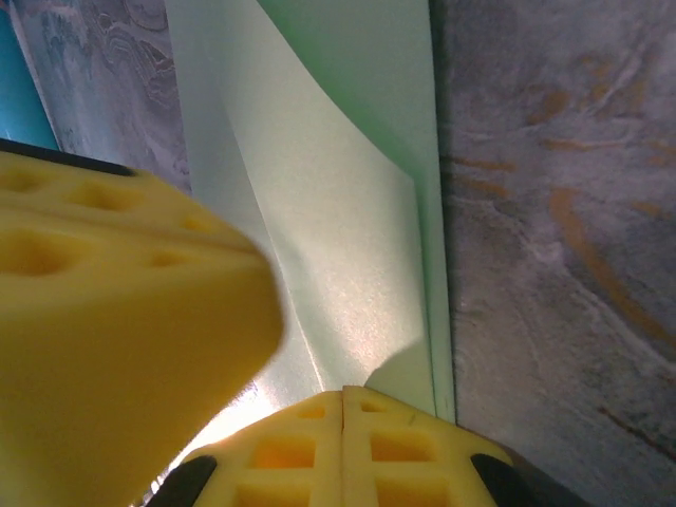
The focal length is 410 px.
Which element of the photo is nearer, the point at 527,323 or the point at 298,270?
the point at 527,323

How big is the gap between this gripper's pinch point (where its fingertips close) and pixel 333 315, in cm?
2.2

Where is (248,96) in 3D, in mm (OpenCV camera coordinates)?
(-22, -38, 99)

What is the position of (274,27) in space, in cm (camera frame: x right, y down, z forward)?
(-1.4, -4.7, 8.6)

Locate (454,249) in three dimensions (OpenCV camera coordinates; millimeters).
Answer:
(19, -1, 66)

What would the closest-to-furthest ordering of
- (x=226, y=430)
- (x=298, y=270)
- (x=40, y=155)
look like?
1. (x=40, y=155)
2. (x=298, y=270)
3. (x=226, y=430)

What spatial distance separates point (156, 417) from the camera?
4.9 cm

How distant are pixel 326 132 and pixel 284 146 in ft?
0.05

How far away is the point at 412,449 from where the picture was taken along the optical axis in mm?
72

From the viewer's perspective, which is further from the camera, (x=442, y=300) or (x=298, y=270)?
(x=298, y=270)

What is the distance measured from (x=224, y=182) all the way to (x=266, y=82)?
0.04m

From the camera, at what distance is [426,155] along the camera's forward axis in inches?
2.60

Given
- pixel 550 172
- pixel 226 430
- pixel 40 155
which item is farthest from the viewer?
pixel 226 430

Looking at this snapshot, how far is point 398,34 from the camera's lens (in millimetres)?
65

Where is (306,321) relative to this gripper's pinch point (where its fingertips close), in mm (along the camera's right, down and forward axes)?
(-9, -19, 9)

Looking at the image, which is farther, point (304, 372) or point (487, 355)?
point (304, 372)

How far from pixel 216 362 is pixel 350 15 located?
0.06 meters

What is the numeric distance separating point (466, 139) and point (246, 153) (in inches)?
2.44

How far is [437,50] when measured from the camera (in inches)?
2.41

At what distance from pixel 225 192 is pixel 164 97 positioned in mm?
48

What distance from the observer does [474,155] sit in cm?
6.0

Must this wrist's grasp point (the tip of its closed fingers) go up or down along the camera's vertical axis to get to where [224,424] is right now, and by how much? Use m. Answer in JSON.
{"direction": "down", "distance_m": 0.033}

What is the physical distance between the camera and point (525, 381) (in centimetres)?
6.2

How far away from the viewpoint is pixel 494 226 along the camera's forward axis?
0.06 metres

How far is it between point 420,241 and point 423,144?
0.02 m

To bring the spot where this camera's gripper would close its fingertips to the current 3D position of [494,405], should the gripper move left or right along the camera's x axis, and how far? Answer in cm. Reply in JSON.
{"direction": "right", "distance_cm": 2.4}

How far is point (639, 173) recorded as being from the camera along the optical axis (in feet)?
0.15
